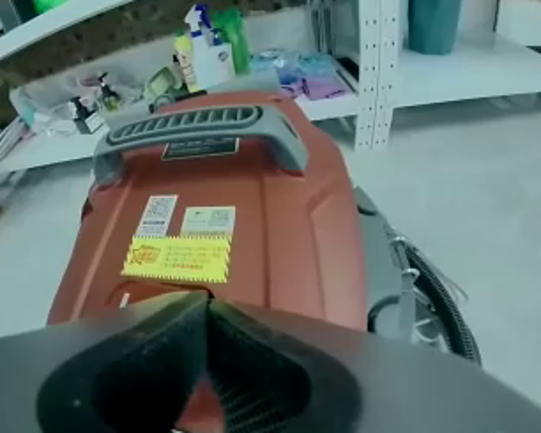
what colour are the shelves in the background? White
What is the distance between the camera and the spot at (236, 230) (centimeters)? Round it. 15
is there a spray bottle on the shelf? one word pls Yes
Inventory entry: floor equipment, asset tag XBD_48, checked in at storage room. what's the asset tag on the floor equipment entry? The asset tag is XBD_48.
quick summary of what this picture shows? A gripper is in front of a reddish machine with a grey carry handle and stickers on it, with shelves of bottles and other items behind.
